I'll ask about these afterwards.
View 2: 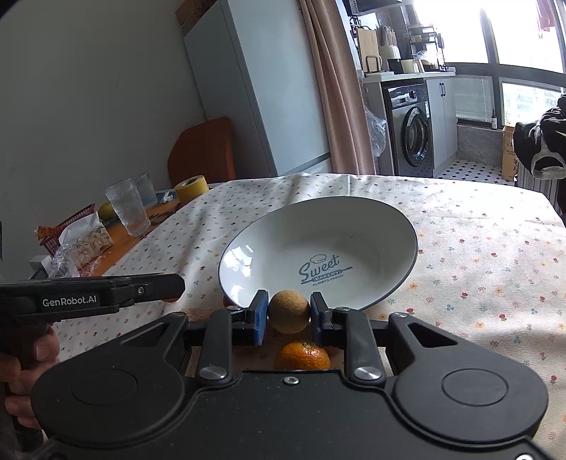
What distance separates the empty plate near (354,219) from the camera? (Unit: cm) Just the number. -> 31.9
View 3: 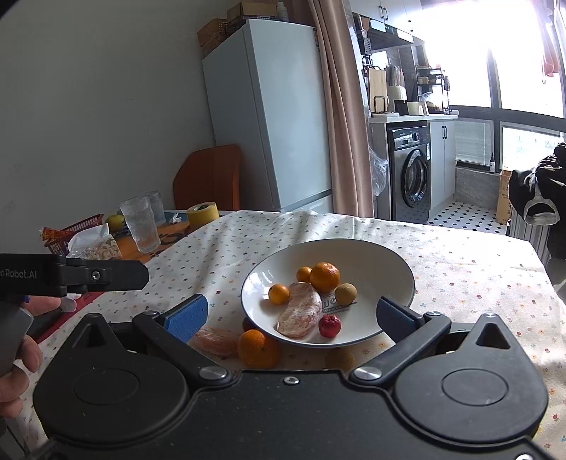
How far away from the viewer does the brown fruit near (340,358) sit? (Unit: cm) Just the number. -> 22.0
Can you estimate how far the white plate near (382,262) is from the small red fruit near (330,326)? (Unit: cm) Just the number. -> 12.6
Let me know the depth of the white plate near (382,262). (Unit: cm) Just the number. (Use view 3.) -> 33.3
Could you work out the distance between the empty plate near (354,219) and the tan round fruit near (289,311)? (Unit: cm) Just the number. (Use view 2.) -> 22.0
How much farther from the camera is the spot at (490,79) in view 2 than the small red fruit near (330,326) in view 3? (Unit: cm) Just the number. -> 131.5
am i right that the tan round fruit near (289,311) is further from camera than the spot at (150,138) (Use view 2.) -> no
